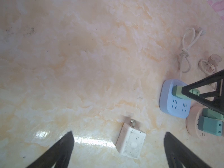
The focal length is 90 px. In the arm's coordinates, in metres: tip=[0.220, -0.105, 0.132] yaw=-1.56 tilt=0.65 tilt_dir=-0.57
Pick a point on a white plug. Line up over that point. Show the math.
White plug: at (131, 141)
Where the gripper would land: (94, 111)
Error right in the image ~ 0.073 m
Error up in the image ~ -0.061 m
Image right, in the arm's axes = (cos(yaw), sin(yaw)) = (cos(-1.56), sin(-1.56)) = (0.011, -1.000)
Image up, in the arm's axes = (-sin(yaw), cos(yaw)) = (1.000, 0.011)
Move = error right * image right + error up * image up = 0.073 * (0.011, -1.000) + (-0.061) * (1.000, 0.011) = (-0.060, -0.074) m
Goal = tip + move = (0.220, -0.105) + (-0.060, -0.074) = (0.160, -0.179) m
Distance to move = sqrt((-0.060)**2 + (-0.074)**2) = 0.095 m
Lined up already (within 0.02 m)? 0.095 >= 0.02, so no
